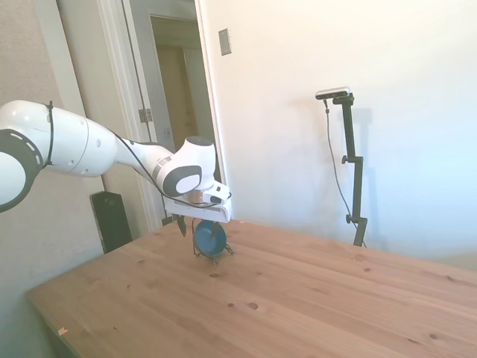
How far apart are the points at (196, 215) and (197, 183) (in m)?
0.164
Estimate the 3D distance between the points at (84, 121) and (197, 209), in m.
0.422
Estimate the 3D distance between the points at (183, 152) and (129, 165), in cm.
14.1
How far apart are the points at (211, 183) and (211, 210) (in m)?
0.093
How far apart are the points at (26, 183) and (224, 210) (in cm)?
51.7
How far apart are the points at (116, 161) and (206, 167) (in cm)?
21.4
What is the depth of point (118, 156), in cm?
68.5
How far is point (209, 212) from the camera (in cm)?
86.0
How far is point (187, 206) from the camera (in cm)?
86.1
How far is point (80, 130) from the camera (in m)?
0.495
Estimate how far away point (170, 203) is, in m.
0.866
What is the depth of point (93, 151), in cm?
51.1
